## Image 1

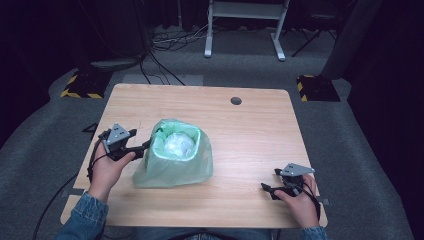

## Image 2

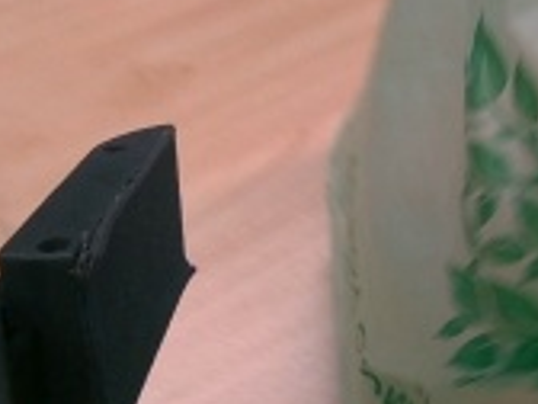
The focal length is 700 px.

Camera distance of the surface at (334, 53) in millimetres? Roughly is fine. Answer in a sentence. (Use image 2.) The distance from the camera to the surface at (334, 53) is 294 millimeters.
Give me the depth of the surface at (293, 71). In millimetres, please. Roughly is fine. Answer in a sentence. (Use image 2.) The depth of the surface at (293, 71) is 289 millimeters.
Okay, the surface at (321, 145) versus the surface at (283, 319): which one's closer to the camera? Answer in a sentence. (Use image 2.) Checking the surface at (321, 145) against the surface at (283, 319), the one with less depth is the surface at (283, 319).
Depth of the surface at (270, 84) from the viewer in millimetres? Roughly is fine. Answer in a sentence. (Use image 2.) Looking through the camera, the surface at (270, 84) is about 285 millimeters away.
